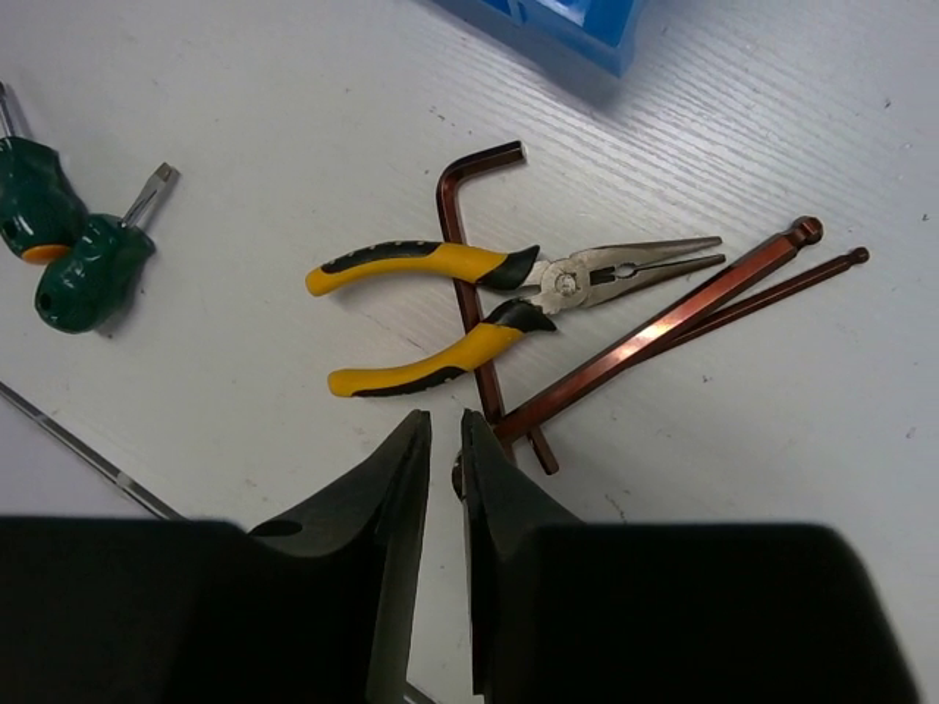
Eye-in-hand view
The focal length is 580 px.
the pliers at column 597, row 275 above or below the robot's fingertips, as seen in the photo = above
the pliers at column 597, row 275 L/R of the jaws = right
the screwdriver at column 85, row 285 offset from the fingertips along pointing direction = 0.115 m
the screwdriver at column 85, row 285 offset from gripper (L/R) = left by 0.176 m
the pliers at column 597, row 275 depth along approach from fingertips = 0.084 m
